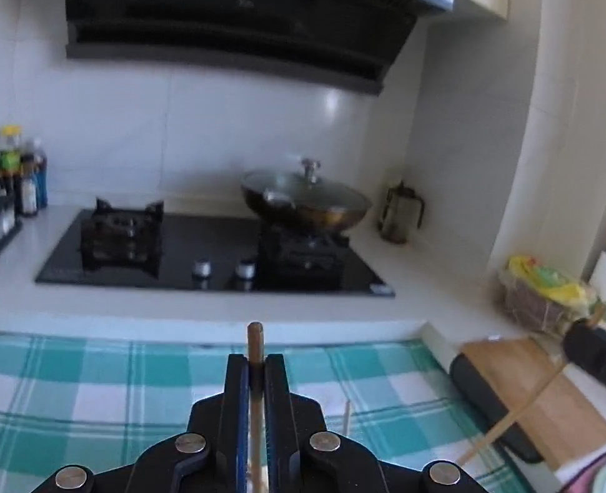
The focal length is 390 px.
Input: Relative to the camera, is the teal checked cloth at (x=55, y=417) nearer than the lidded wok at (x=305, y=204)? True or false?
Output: true
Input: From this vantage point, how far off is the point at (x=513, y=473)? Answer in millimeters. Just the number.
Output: 475
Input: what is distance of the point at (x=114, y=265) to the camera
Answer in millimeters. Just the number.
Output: 734
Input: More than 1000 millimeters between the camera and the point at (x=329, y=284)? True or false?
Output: false
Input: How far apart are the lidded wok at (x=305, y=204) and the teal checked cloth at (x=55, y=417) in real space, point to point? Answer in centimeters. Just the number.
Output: 62.9
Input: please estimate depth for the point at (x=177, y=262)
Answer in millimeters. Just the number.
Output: 810
